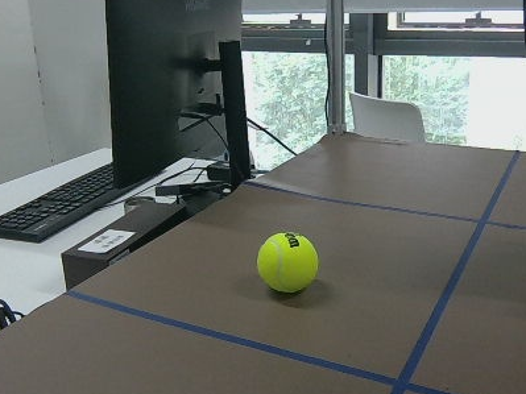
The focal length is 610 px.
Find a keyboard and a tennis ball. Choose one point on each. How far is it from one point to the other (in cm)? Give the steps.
Keyboard: at (44, 216), depth ≈ 116.2 cm
Tennis ball: at (288, 260), depth ≈ 67.1 cm
Offset across the image ≈ 47.3 cm
Depth offset = 116.2 - 67.1 = 49.1 cm
Straight-line distance = √(offset across the image² + depth offset²) = √(47.3² + 49.1²) = 68.2 cm
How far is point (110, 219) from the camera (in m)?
1.178
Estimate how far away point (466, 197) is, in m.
0.969
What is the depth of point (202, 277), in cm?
73.2
